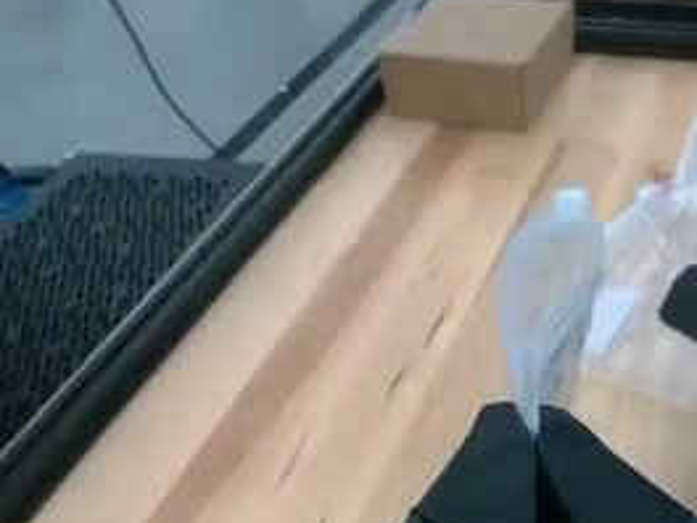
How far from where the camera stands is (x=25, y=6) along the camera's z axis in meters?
3.31

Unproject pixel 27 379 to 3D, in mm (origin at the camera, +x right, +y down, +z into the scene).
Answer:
(-247, 93, 697)

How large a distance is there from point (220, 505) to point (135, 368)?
9.8 cm

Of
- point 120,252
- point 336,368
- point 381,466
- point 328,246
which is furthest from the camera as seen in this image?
point 120,252

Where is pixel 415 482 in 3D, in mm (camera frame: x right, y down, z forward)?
(30, 95, 364)

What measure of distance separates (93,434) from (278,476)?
0.10m

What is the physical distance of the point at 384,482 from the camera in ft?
1.21

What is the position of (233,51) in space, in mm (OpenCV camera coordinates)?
(-337, -636, 2698)

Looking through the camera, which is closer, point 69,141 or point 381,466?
point 381,466

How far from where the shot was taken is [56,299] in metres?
0.77

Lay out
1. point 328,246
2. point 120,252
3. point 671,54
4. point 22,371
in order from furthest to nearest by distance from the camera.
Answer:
1. point 120,252
2. point 22,371
3. point 671,54
4. point 328,246

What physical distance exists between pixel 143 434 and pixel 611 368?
224mm

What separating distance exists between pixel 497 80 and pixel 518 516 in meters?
0.51

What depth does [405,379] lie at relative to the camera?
413 millimetres

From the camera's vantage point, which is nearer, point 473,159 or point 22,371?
point 473,159

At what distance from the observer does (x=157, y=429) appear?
419 mm

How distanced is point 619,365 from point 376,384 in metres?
0.12

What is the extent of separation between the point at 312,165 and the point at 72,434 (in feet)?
0.78

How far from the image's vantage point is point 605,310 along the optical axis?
422 millimetres

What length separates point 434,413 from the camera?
39.2 centimetres

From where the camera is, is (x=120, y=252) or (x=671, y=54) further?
(x=120, y=252)

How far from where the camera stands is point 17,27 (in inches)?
124.25

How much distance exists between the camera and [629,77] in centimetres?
60.5
